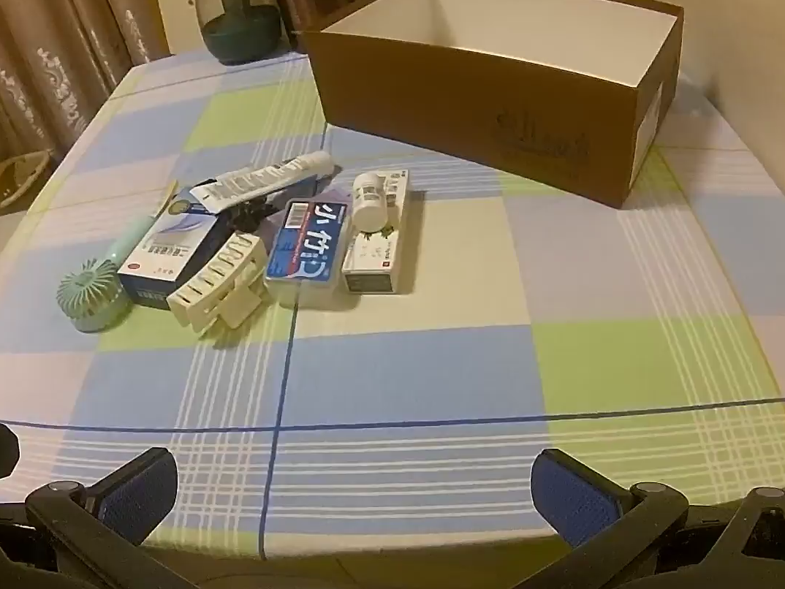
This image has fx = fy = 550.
Find the white tube. Give the pixel, then the depth in m.
Answer: column 268, row 181, 0.48 m
Where in the image can you see a blue flat pack?
Answer: column 308, row 249
Locate the open brown box and estimate the distance from the camera (m).
Answer: column 491, row 125, 0.45 m
How far away does the mint hand fan sit from the point where this was shot? No need to be exact.
Answer: around 0.43 m
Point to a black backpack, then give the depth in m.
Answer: This photo doesn't show any black backpack.
